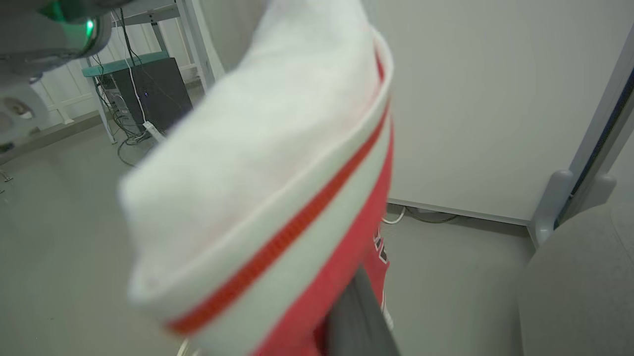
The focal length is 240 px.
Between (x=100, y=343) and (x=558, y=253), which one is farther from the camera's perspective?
(x=100, y=343)

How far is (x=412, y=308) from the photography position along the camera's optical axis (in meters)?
0.547

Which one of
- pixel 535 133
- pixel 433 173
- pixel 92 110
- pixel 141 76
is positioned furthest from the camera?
pixel 92 110

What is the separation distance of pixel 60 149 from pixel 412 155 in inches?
95.69

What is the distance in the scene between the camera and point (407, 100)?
1.893 ft

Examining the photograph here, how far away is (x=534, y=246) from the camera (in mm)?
636

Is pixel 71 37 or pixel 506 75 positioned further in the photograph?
pixel 506 75

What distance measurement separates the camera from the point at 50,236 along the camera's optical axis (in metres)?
0.916

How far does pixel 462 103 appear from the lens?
0.533m

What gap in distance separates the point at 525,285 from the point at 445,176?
30.7 centimetres

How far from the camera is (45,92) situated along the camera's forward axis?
5.914 feet

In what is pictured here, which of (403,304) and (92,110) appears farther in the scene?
(92,110)

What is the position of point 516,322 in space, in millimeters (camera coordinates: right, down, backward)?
(432, 312, -492)

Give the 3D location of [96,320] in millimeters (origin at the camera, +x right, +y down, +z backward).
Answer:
(-573, 379, -605)

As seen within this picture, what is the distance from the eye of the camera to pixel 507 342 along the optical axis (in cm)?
46.2

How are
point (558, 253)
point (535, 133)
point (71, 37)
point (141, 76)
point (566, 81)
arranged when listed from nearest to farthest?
point (71, 37), point (558, 253), point (566, 81), point (535, 133), point (141, 76)

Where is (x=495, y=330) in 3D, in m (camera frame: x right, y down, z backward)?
(0.380, 0.323, -0.485)

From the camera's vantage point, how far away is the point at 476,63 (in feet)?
1.579

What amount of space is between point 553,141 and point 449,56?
0.961 ft

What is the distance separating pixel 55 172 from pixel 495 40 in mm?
2174

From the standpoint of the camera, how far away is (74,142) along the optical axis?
182.6 cm

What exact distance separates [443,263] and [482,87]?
0.441 metres

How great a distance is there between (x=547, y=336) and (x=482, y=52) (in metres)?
0.494
